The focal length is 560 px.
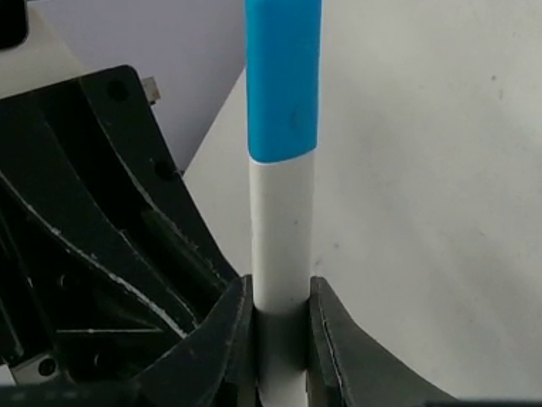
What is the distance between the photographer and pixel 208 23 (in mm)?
592

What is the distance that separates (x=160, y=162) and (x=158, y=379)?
0.362 feet

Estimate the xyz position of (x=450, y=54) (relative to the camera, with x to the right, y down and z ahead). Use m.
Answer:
(0.112, -0.093, 0.344)

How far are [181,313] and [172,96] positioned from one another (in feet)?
1.68

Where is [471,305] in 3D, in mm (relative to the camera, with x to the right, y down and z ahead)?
(105, 53, 292)

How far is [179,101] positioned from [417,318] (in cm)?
41.7

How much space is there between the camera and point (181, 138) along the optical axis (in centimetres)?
67.5

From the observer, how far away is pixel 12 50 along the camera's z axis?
0.615ft

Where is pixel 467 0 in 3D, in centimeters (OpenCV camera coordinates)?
(12.3, -12.7, 34.1)

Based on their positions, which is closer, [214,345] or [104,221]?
[214,345]

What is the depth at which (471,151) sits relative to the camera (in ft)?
1.03

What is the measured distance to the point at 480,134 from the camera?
311 mm

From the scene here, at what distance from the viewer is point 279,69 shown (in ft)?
0.28

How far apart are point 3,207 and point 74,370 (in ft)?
0.18

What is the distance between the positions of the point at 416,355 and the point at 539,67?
0.17 meters

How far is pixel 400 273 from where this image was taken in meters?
0.34

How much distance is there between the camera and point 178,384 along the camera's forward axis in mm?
80

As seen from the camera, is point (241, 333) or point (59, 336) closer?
point (241, 333)

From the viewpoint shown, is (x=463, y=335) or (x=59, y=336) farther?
(x=463, y=335)

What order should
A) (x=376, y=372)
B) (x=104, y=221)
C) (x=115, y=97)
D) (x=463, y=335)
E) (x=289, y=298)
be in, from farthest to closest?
(x=463, y=335) → (x=115, y=97) → (x=104, y=221) → (x=289, y=298) → (x=376, y=372)

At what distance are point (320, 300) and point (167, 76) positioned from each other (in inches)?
21.24

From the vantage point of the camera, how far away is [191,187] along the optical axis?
0.62 m

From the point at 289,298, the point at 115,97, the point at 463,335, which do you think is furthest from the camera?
the point at 463,335
